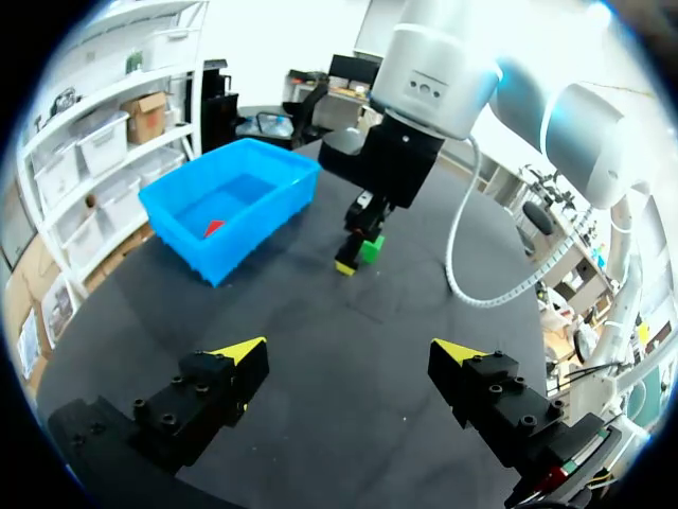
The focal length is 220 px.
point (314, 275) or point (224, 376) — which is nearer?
point (224, 376)

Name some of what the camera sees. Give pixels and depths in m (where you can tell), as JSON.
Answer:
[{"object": "blue plastic box", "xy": [265, 227], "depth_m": 0.268}, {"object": "red cube", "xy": [213, 227]}]

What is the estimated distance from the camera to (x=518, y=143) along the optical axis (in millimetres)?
1876

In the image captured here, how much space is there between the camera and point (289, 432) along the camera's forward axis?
0.145 meters

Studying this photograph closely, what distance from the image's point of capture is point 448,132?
0.474 feet

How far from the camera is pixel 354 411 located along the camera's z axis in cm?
17.3

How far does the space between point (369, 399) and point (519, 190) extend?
2827 mm

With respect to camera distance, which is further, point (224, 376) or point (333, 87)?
point (333, 87)

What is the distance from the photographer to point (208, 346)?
0.173m

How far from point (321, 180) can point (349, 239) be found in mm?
238

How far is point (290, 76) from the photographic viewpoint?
6.162 feet

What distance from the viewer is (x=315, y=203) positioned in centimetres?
36.8

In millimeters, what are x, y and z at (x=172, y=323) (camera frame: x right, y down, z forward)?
(-183, 67, 172)

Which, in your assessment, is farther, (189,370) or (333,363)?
(333,363)

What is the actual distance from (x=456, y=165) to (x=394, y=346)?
2.673 metres

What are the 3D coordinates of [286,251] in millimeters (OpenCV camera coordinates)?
(-80, -10, 282)

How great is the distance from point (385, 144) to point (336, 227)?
7.03 inches

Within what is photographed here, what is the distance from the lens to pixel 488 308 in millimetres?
314
